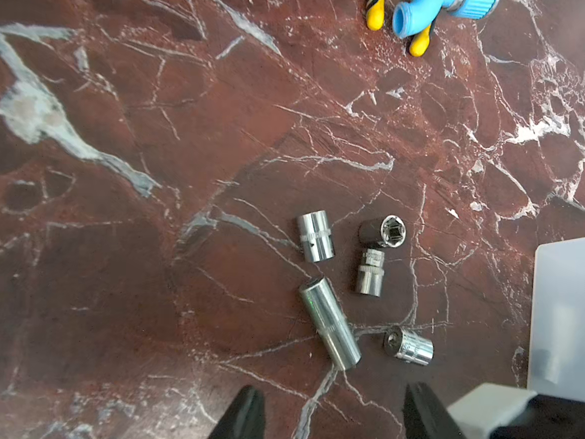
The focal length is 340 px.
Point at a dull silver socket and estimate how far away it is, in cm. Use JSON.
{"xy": [379, 231], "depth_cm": 19.4}
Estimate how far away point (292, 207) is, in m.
0.20
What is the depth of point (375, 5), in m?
0.23
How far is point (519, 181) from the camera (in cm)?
30.1
